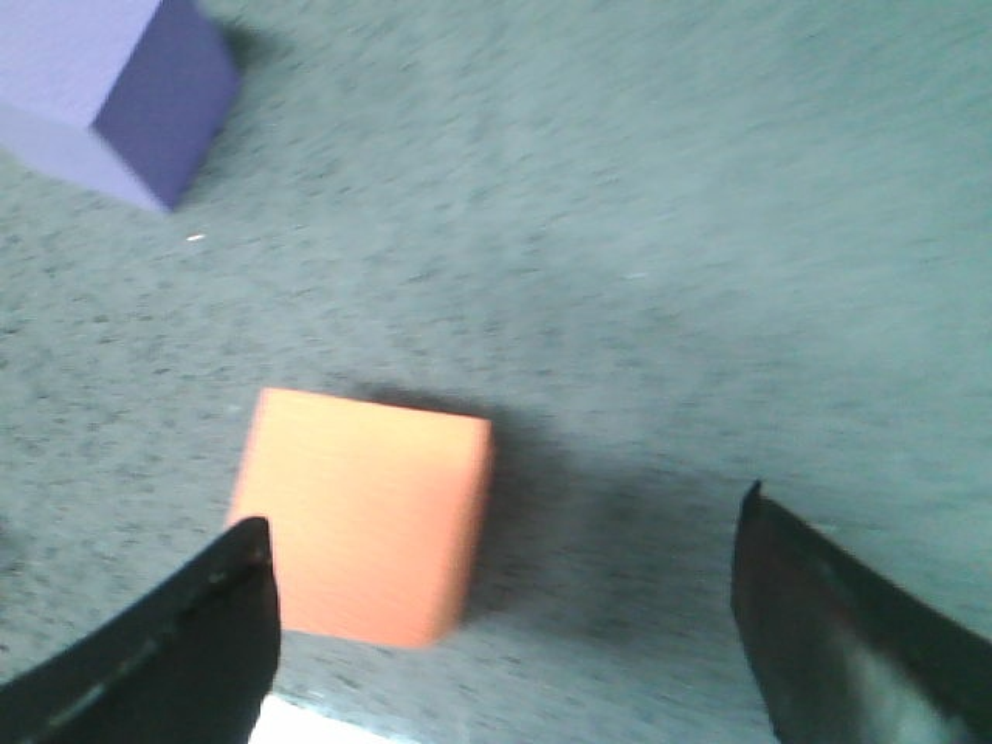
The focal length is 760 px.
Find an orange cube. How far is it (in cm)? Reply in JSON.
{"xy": [369, 489], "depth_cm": 19.0}
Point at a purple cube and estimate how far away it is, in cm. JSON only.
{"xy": [118, 89], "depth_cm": 23.1}
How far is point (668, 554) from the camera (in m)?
0.245
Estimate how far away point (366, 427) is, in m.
0.196
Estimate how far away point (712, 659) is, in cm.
23.6
